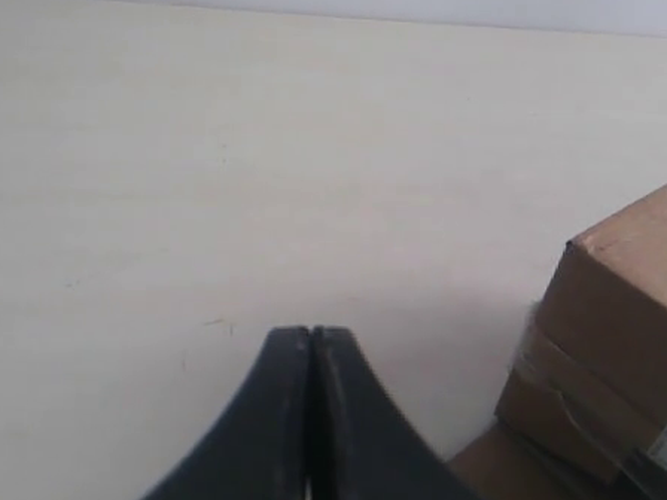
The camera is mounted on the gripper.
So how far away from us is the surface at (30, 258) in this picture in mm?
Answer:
approximately 371 millimetres
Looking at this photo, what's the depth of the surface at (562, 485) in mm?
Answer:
approximately 320 millimetres
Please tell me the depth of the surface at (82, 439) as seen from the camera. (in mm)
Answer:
approximately 301 millimetres
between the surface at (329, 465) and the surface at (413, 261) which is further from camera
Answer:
the surface at (413, 261)
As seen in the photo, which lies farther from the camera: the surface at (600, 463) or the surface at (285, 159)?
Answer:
the surface at (285, 159)
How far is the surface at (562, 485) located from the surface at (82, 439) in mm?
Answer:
approximately 198 millimetres
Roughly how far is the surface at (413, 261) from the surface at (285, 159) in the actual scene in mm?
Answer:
approximately 116 millimetres
